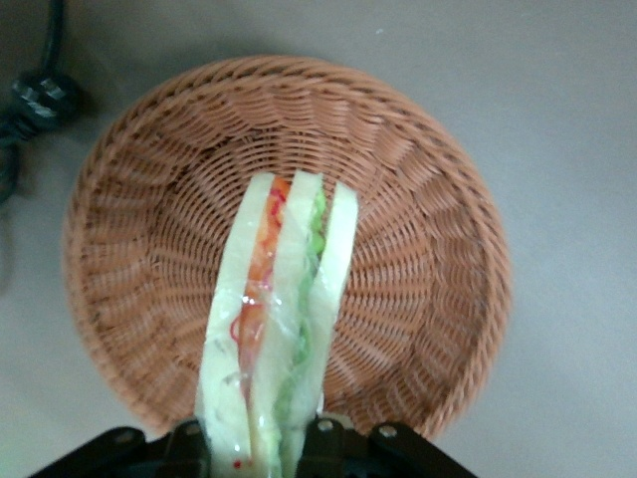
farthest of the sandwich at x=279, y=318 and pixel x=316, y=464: sandwich at x=279, y=318
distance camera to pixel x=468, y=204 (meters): 0.224
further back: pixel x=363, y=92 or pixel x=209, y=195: pixel x=209, y=195
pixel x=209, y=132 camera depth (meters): 0.257
